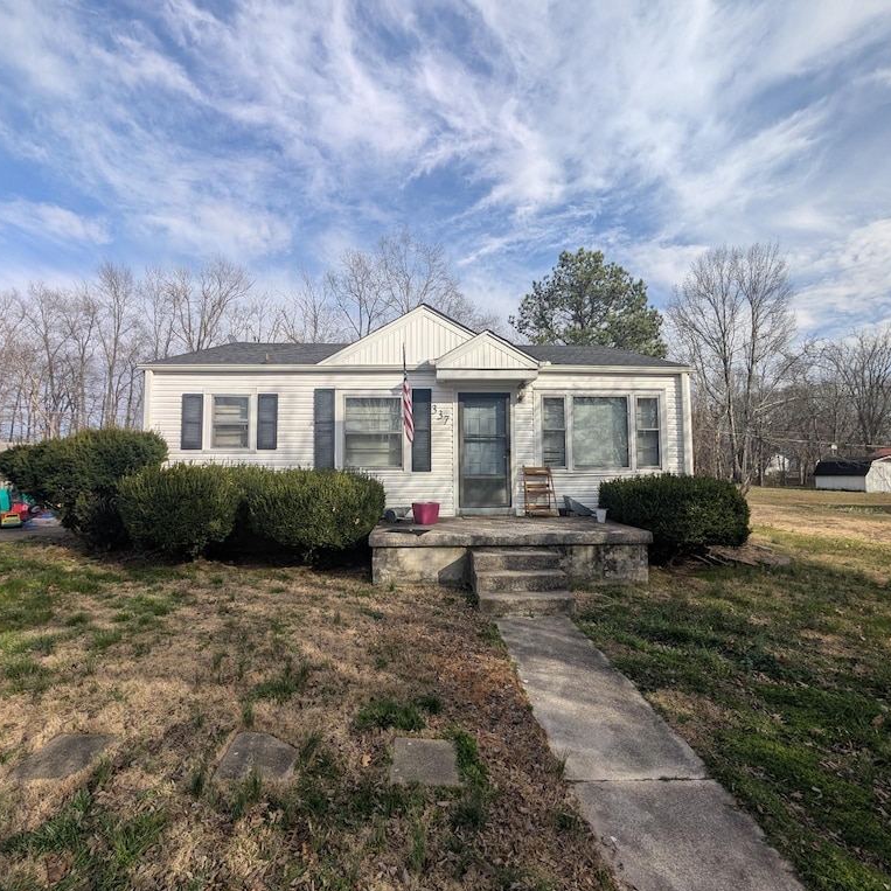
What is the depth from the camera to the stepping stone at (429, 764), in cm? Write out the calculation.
Edges: (389, 770), (459, 774)
Real size across the line of sight ≈ 35.9 cm
Apparent size = √((459 − 389)² + (774 − 770)²) = 70 px
Focal length ≈ 480 px
Distance from the camera = focal length × real size / apparent size = 480 × 35.9 / 70 = 246.2 cm
